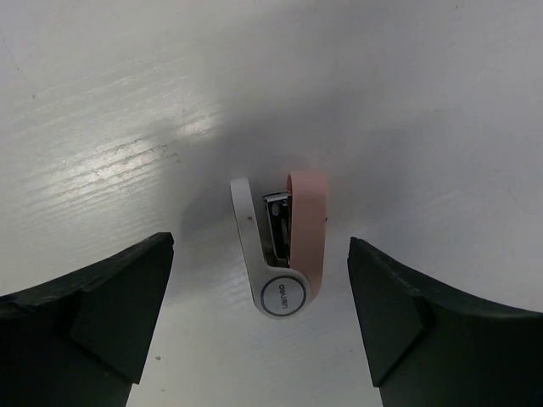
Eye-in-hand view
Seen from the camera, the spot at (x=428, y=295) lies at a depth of 3.2 inches.
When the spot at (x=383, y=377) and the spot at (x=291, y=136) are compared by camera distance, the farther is the spot at (x=291, y=136).
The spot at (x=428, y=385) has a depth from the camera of 2.9 inches.
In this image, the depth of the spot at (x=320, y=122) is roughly 6.1 inches.
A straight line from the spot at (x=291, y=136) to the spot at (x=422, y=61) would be 2.7 inches long.
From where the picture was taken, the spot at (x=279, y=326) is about 7.2 inches away.
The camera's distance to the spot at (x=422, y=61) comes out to 6.0 inches.
